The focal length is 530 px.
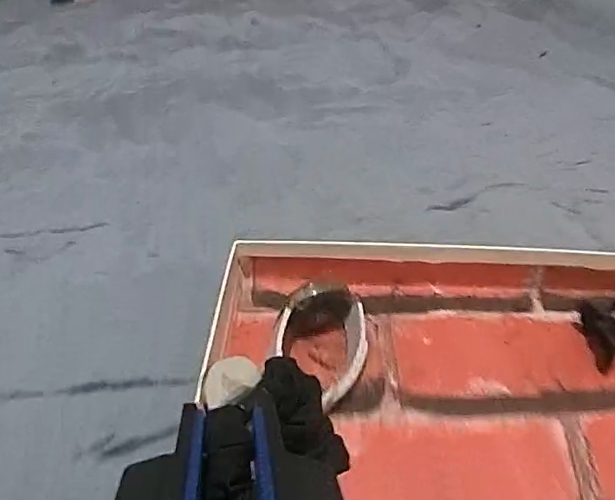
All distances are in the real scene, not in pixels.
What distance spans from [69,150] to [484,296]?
16.62 inches

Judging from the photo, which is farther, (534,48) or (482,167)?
(534,48)

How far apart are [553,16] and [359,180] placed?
29.78 inches

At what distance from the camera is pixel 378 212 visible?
42.7 cm

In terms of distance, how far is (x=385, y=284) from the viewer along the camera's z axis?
14.14 inches

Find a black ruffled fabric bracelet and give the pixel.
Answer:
[292,436]

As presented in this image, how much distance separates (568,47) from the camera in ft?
2.673

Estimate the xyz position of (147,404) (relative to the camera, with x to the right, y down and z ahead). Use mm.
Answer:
(-88, 87, 281)

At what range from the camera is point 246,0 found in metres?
0.981

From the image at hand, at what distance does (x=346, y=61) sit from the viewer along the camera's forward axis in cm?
69.3

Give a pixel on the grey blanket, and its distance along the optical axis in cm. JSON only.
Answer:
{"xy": [51, 247], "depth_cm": 38.8}

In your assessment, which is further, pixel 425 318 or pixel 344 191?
pixel 344 191

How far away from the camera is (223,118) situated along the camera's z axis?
556mm

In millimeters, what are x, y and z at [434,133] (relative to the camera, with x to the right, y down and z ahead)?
(133, -120, 535)

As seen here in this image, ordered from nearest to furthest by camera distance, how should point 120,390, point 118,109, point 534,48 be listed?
point 120,390 < point 118,109 < point 534,48

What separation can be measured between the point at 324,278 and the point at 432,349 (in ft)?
0.285

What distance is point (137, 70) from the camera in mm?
680

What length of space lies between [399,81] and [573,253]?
0.373 m

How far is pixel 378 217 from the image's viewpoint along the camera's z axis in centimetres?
42.2
